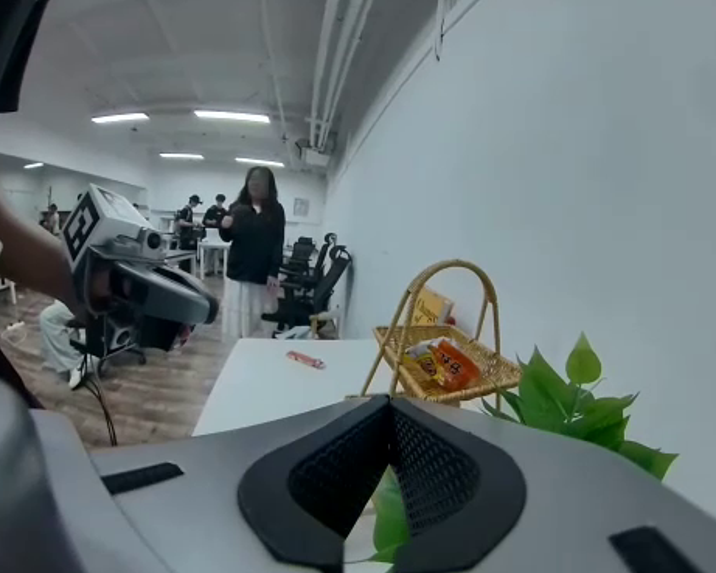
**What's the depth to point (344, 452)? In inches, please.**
3.0 inches

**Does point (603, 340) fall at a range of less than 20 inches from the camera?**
yes

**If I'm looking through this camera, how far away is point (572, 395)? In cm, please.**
13.6 centimetres

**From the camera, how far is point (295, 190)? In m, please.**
5.179 metres

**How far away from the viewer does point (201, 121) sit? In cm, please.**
341.4 centimetres

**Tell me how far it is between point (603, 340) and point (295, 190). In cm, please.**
575.2 centimetres

